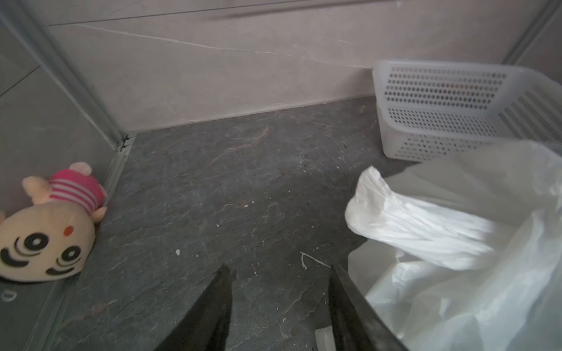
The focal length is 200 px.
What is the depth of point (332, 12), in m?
0.443
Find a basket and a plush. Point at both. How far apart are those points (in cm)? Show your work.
Basket: pixel (451, 107), depth ≈ 51.3 cm
Plush: pixel (47, 234), depth ≈ 28.1 cm
Offset across the image ≈ 81.7 cm
Depth offset = 51.3 − 28.1 = 23.2 cm
Distance = √(offset across the image² + depth offset²) = √(81.7² + 23.2²) = 84.9 cm
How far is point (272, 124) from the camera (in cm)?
51.8
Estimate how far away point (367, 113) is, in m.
0.529
